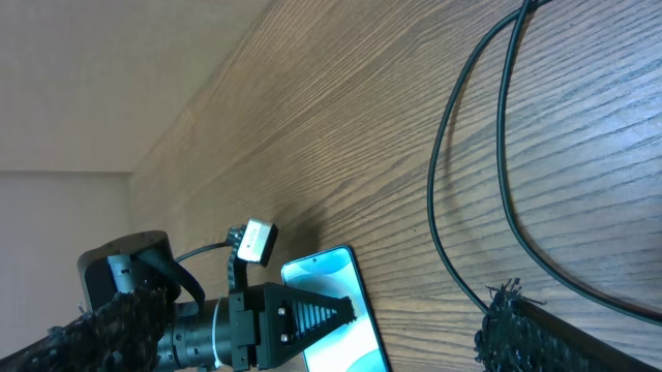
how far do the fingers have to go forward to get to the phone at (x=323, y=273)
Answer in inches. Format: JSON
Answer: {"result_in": 7.6}
